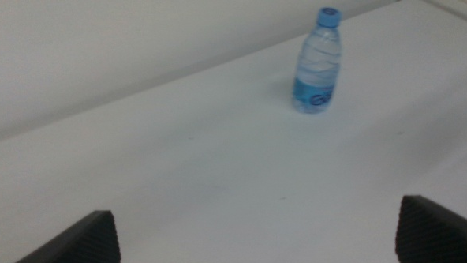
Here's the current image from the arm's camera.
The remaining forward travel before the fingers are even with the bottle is 0.420 metres.
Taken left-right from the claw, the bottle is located 0.107 metres right.
